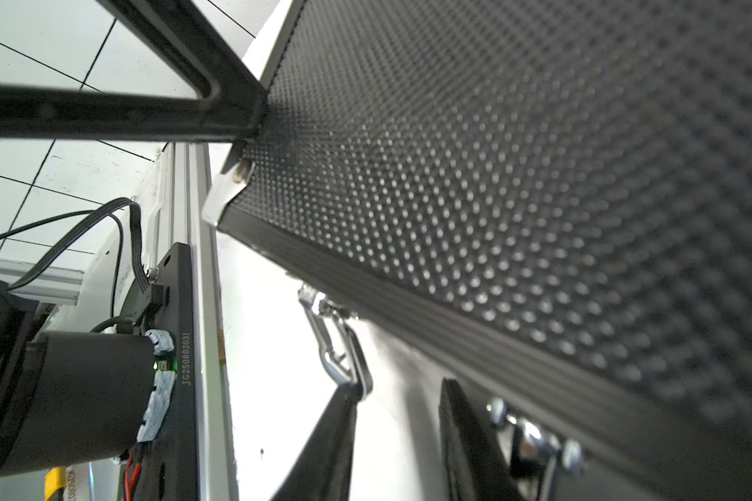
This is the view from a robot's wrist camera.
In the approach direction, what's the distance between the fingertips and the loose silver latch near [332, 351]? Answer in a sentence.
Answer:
Measured along the approach axis, the fingertips are short of the loose silver latch near [332, 351] by 1.6 centimetres.
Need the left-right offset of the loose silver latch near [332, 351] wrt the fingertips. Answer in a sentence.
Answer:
With respect to the gripper tips, the lateral displacement of the loose silver latch near [332, 351] is 2.5 centimetres left.
